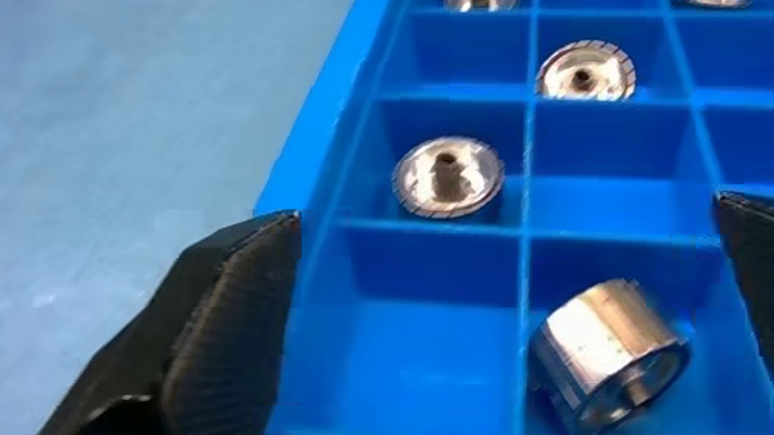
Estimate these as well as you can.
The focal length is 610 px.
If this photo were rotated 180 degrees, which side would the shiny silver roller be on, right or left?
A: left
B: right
A
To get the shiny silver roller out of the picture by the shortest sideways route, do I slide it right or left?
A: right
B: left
A
